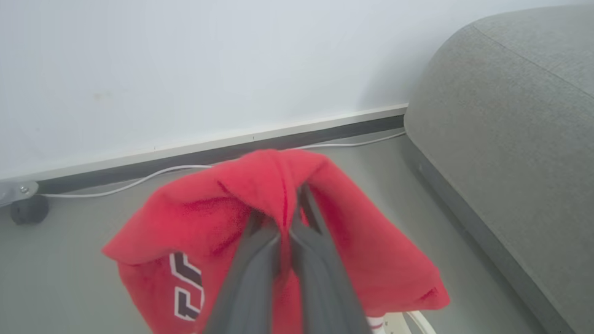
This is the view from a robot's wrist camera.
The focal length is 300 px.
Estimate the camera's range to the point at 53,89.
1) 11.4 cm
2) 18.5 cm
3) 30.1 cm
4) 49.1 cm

4)

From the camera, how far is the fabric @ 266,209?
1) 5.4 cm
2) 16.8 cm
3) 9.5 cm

3)

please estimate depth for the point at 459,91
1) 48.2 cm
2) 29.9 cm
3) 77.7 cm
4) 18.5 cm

1)

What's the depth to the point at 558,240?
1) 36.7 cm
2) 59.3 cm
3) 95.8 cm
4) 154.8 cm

1)

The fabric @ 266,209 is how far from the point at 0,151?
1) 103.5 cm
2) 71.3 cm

2)

